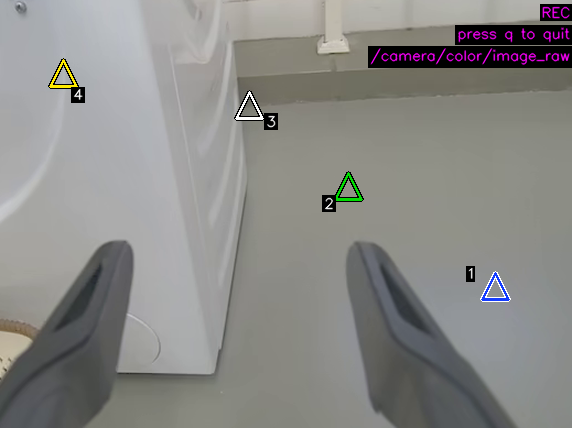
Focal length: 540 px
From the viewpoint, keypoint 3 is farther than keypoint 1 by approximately 16.6 inches.
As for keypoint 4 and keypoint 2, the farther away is keypoint 2.
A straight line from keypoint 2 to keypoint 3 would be 13.6 inches long.
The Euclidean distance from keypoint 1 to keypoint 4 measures 21.5 inches.
